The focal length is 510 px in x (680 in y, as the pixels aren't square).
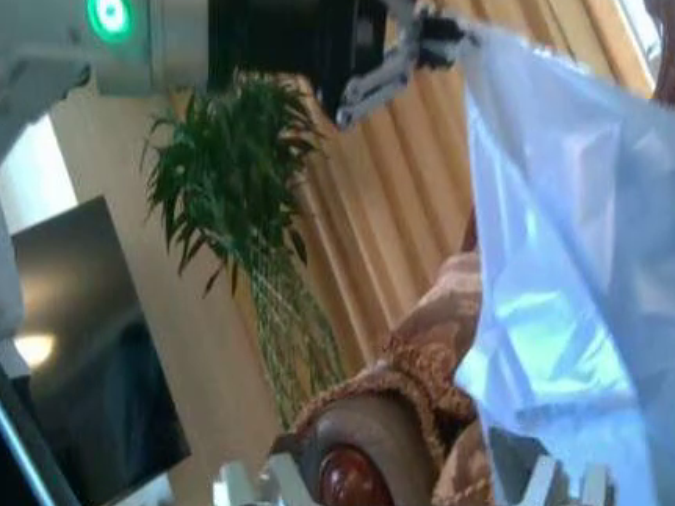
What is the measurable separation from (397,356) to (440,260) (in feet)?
5.047

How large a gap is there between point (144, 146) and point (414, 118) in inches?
54.45

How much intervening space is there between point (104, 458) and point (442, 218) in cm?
169.8

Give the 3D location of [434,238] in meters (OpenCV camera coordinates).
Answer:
(0.489, -0.052, 2.520)

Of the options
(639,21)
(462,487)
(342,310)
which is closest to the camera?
(462,487)

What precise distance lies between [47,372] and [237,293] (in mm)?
999

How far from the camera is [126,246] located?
2.566 metres

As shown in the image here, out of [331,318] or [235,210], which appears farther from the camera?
[331,318]

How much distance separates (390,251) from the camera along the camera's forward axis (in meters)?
2.630

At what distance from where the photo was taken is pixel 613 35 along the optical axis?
6.510 feet

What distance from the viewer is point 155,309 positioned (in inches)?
101.10

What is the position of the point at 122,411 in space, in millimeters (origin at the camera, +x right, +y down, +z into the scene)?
(-903, 504, 2198)

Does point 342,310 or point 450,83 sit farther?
point 342,310

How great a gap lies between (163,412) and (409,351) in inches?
62.37

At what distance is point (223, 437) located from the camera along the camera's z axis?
8.538 ft

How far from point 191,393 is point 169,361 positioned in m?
0.162

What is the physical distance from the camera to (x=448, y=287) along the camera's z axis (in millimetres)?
1159

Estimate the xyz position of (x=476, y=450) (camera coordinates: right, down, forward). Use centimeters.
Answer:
(24.0, 25.4, 84.9)

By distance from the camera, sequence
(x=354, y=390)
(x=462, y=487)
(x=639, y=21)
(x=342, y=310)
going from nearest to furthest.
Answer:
(x=462, y=487) → (x=354, y=390) → (x=639, y=21) → (x=342, y=310)

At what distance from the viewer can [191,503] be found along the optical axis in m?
2.401

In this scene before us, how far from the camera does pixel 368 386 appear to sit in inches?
40.73

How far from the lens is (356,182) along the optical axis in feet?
8.749
